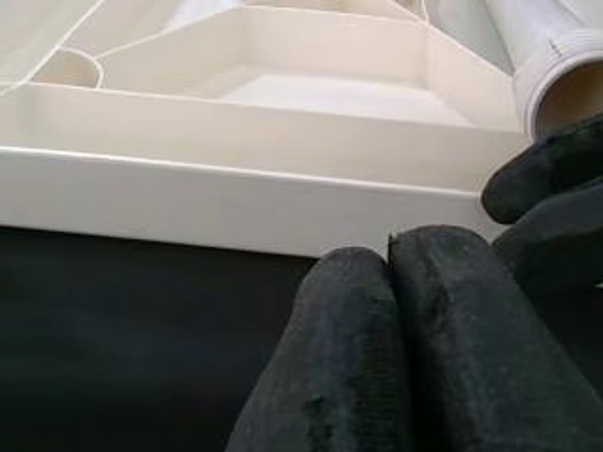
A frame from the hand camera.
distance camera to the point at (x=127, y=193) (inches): 10.1
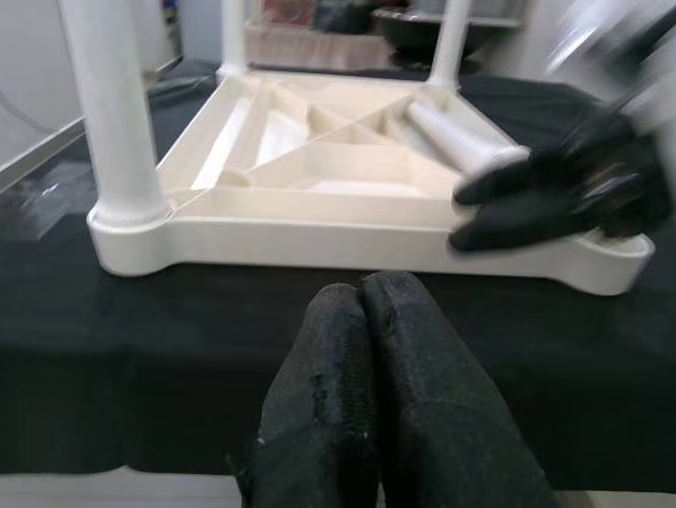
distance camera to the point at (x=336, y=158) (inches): 17.1
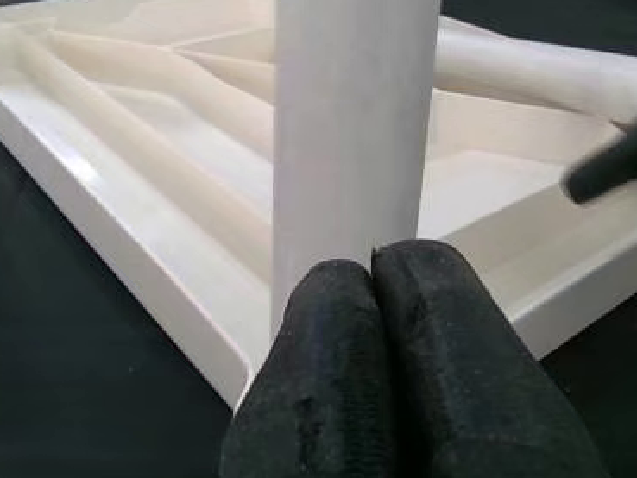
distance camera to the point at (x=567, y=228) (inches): 12.5
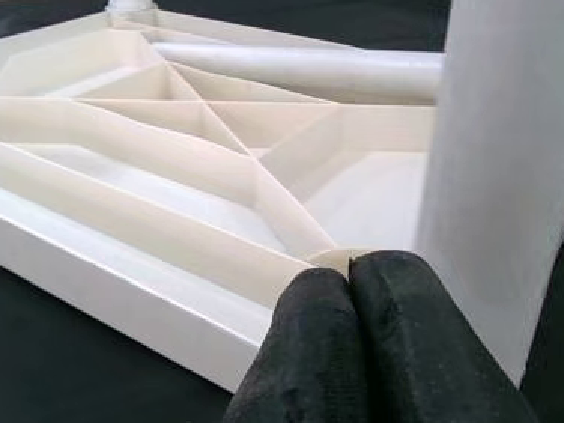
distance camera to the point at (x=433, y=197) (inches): 6.2
